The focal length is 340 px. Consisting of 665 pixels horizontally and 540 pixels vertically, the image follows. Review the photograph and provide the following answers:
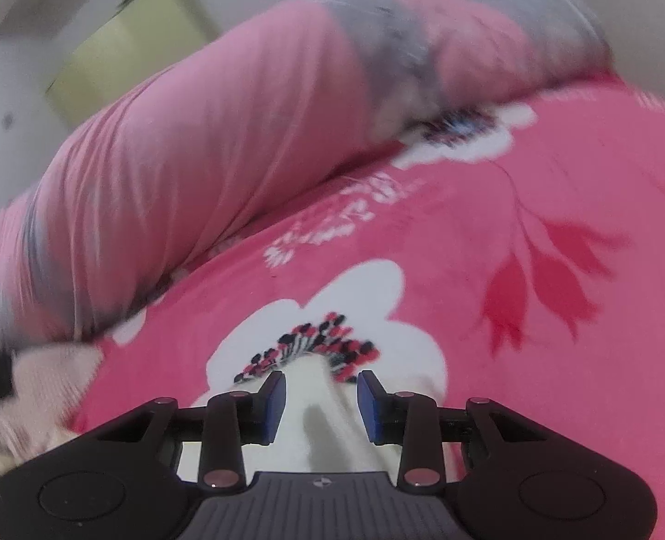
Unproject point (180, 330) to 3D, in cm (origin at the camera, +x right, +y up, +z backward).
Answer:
(-19.1, -7.3, -40.0)

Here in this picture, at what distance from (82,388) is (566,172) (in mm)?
729

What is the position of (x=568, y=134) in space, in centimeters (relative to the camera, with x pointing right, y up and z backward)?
(28.1, 16.7, -31.8)

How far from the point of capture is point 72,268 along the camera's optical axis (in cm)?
44.7

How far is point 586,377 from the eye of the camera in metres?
0.142

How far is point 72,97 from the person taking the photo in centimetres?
146.7

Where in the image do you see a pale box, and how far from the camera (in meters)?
(127,50), 1.403 meters

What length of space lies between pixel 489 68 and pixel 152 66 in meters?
1.836

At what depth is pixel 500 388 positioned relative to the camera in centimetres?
16.9

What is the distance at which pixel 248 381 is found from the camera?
0.272 metres

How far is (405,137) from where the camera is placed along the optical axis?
0.493m

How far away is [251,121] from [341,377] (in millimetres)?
326

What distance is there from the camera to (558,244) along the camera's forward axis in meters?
0.219

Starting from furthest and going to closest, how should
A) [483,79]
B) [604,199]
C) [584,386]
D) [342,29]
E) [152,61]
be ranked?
[152,61] > [483,79] > [342,29] > [604,199] > [584,386]

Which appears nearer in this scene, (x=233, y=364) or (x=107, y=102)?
(x=233, y=364)

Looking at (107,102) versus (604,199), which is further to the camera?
(107,102)

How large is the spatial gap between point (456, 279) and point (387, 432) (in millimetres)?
179

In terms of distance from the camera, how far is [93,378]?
0.459 meters
